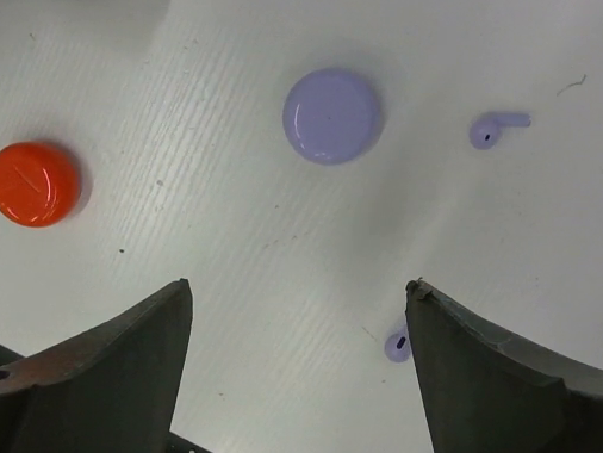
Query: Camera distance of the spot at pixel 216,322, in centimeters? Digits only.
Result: 28.9
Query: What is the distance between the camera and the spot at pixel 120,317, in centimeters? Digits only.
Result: 11.0
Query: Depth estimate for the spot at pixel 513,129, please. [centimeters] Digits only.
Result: 25.2
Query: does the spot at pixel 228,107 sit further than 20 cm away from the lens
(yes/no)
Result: Yes.
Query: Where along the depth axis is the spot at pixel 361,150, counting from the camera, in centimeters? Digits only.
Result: 24.6
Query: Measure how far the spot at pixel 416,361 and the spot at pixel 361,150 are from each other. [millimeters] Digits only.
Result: 136
